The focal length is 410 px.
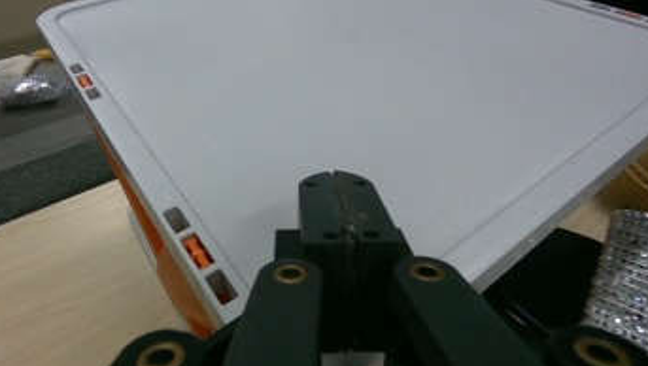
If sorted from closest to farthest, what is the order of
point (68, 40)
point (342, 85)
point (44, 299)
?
point (342, 85), point (68, 40), point (44, 299)

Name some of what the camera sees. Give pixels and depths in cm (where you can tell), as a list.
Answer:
- rhinestone strap (637, 268)
- white top plate (392, 85): 17.0 cm

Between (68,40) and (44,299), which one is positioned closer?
(68,40)

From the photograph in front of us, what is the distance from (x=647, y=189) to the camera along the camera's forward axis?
1.025ft

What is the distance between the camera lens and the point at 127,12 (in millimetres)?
222

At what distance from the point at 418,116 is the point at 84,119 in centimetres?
153.3

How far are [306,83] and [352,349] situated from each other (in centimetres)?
11.7

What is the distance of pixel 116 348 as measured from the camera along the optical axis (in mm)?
260

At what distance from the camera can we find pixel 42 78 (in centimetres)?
154.7

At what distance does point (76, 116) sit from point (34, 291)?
1346 mm

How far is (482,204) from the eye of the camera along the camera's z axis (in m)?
0.122

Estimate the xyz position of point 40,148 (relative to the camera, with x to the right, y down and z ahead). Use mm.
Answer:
(-930, -115, 1284)

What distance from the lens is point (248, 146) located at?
0.457 feet

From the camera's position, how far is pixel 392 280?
0.234 ft

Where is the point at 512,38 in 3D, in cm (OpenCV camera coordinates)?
(9.0, -6.9, 20.0)

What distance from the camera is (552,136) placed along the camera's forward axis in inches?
5.75

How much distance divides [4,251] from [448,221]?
1.156ft

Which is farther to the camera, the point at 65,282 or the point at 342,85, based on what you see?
the point at 65,282
